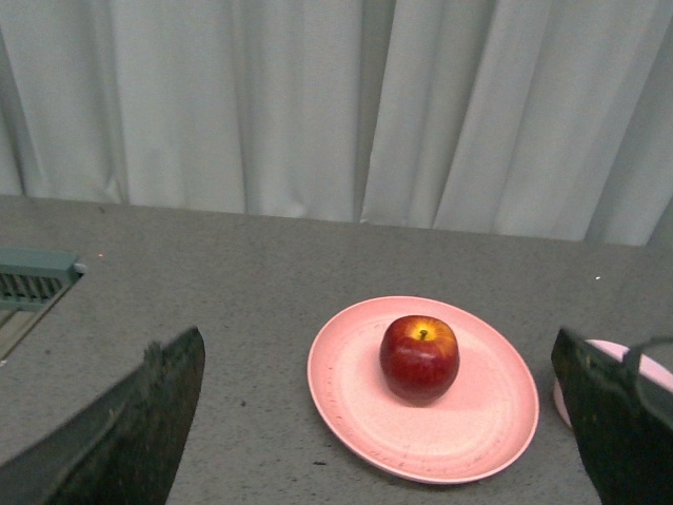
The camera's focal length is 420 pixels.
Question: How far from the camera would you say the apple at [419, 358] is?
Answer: ~0.380 m

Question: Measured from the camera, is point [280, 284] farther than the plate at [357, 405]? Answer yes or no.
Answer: yes

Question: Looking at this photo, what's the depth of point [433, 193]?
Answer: ~0.704 m

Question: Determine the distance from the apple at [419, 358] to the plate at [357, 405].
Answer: ~0.082 m

